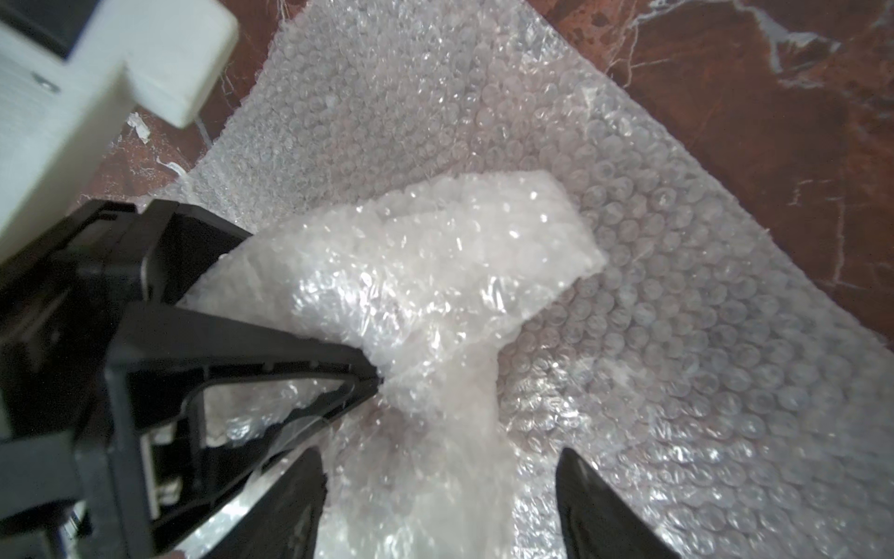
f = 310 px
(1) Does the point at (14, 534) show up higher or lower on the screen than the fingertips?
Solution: Lower.
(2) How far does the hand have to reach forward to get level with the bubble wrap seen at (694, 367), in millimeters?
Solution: Approximately 53 mm.
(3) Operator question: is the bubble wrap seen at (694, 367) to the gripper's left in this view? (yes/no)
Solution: no
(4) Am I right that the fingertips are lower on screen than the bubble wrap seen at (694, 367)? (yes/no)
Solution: Yes.
